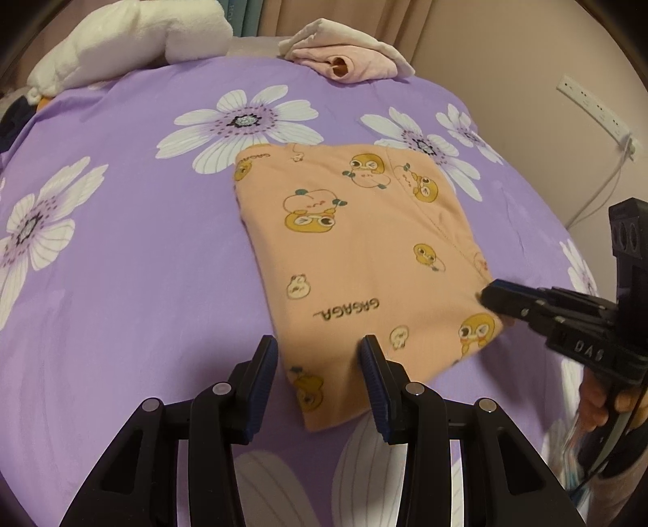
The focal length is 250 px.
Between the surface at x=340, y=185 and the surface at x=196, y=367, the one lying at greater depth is the surface at x=340, y=185.
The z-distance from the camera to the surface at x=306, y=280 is 0.14m.
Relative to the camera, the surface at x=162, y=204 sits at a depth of 0.18m.
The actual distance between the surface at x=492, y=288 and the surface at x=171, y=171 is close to 0.31m.
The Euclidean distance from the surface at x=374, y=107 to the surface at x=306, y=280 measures 0.42m.
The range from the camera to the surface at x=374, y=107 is 0.38m.
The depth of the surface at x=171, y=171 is 0.21m.
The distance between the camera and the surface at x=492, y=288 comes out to 0.15m.
